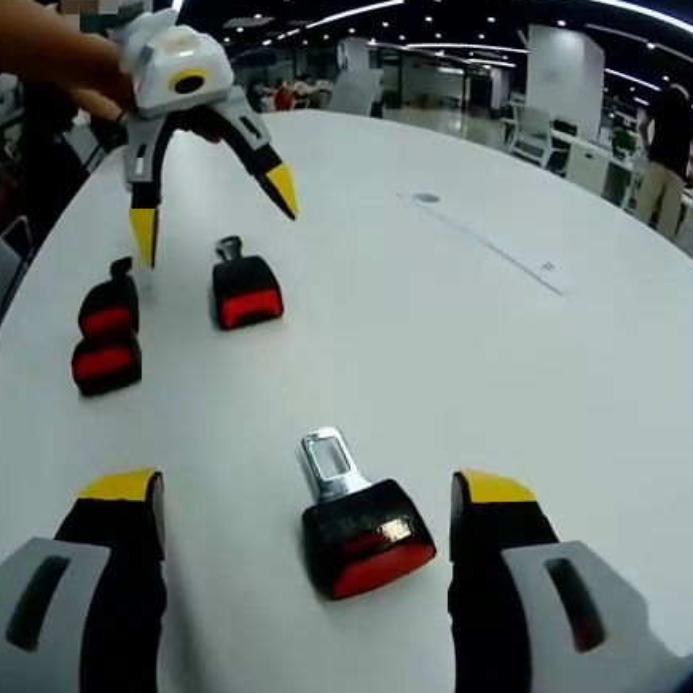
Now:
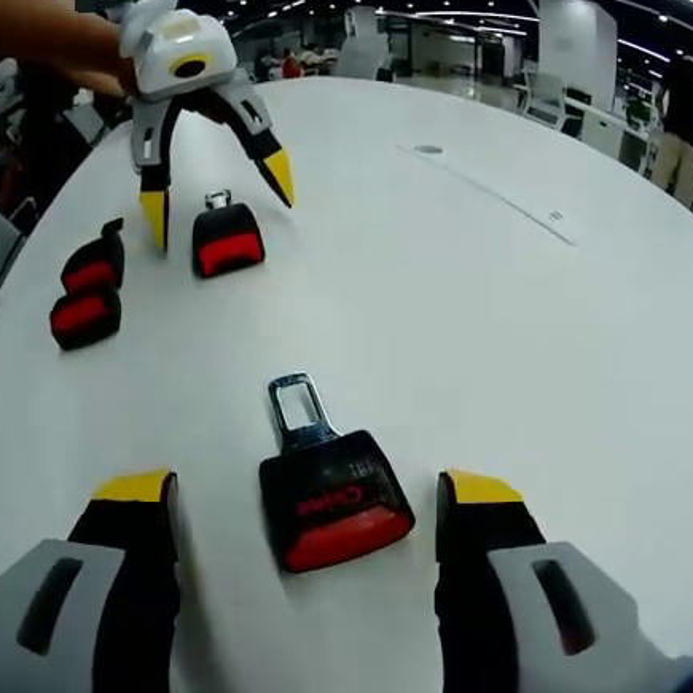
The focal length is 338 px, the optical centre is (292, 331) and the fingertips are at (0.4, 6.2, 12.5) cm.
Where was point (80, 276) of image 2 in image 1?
[97, 320]
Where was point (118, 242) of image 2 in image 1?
[130, 284]
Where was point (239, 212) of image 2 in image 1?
[256, 265]
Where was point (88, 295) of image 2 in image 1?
[109, 343]
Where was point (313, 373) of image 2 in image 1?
[339, 427]
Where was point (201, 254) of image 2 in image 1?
[223, 307]
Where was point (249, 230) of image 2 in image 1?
[269, 286]
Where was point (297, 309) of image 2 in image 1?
[317, 365]
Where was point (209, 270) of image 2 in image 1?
[230, 322]
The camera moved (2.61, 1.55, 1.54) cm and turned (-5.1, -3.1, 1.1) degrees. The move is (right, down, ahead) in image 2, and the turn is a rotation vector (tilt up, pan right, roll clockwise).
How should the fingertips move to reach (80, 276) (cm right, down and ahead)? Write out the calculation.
Match in image 1: (97, 320)
Lens distortion: too large to triangulate
Estimated depth ≈ 23.0 cm
Right of the camera ≈ -16.9 cm
Down from the camera ≈ -4.4 cm
Offset = (right, down, depth) − fingertips = (-16.9, -4.4, 23.0) − (0.4, 6.2, 12.5) = (-17.3, -10.6, 10.5) cm
Between the fingers? no
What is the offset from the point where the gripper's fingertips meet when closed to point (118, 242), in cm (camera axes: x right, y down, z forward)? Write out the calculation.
Match in image 1: (130, 284)
Lens distortion: too large to triangulate
Estimated depth ≈ 27.5 cm
Right of the camera ≈ -16.0 cm
Down from the camera ≈ -8.2 cm
Offset = (right, down, depth) − fingertips = (-16.0, -8.2, 27.5) − (0.4, 6.2, 12.5) = (-16.4, -14.4, 15.0) cm
Between the fingers? no
